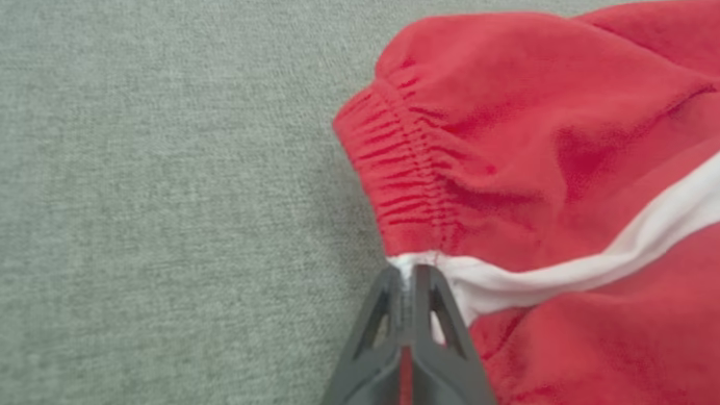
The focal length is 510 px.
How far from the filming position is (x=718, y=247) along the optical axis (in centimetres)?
10.9

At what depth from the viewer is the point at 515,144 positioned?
0.124 m

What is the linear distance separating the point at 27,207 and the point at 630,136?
0.151m

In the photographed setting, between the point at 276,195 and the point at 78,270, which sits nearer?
the point at 78,270

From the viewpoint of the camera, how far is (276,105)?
16.0 cm

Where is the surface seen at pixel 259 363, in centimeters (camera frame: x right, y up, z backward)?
(-2.1, -3.4, -10.5)

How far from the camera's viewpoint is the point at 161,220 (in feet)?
0.409

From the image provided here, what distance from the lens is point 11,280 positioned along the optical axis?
0.108 m

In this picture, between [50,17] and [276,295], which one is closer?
[276,295]

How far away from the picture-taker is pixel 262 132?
0.151 meters

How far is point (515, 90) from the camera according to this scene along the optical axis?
13.0cm

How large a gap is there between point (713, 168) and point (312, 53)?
12.9 cm

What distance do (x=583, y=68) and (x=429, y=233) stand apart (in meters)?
0.070

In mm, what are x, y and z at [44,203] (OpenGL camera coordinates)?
(-73, 0, -123)

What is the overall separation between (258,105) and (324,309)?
72 mm

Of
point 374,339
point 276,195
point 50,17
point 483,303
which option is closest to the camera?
point 374,339

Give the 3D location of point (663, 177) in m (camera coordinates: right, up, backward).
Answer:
(0.077, 0.007, -0.124)

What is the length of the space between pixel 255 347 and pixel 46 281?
0.152 ft

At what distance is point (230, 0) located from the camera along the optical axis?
20.1 cm

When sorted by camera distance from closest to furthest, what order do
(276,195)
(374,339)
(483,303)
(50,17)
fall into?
1. (374,339)
2. (483,303)
3. (276,195)
4. (50,17)

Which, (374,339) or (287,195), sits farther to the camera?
(287,195)

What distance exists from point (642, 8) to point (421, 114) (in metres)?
0.109

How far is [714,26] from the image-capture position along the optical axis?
0.177 m
